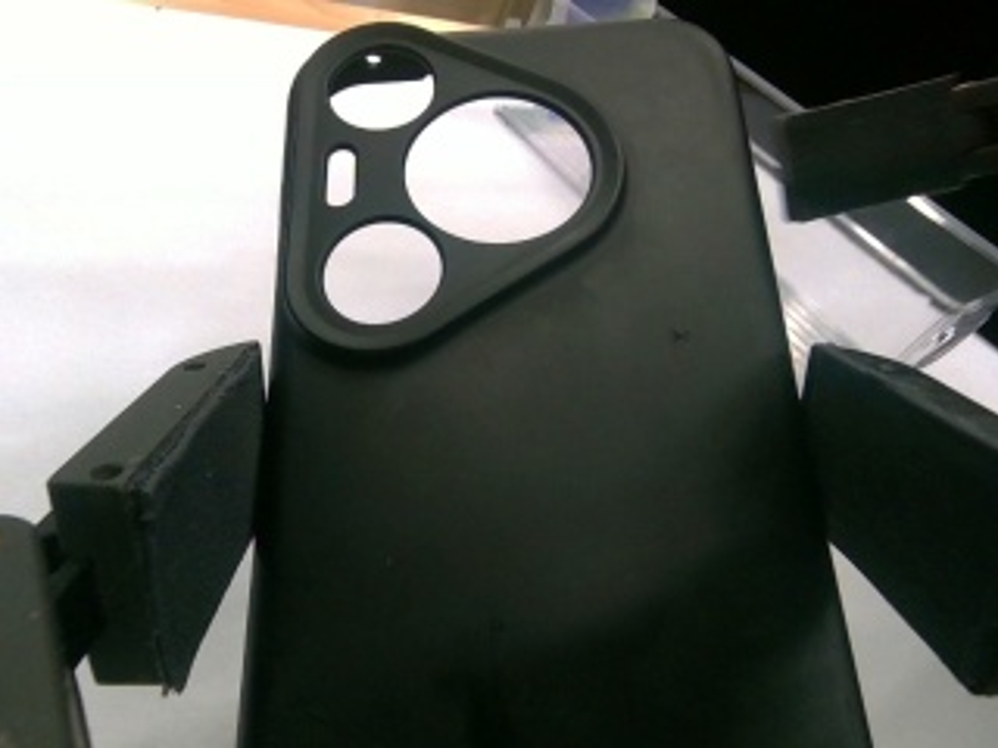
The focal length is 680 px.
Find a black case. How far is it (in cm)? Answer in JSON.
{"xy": [547, 575], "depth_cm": 8.3}
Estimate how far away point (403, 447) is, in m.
0.087
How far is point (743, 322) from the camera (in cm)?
9.1
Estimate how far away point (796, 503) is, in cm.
8.4
